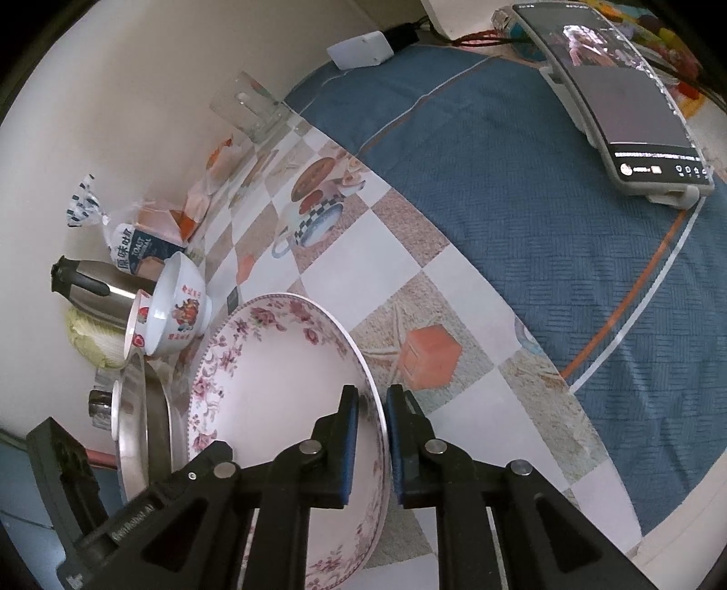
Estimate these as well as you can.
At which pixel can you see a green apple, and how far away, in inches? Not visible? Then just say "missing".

missing

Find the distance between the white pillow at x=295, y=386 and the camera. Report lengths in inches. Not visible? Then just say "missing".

missing

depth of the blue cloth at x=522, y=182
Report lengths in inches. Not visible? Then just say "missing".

4.6 inches.

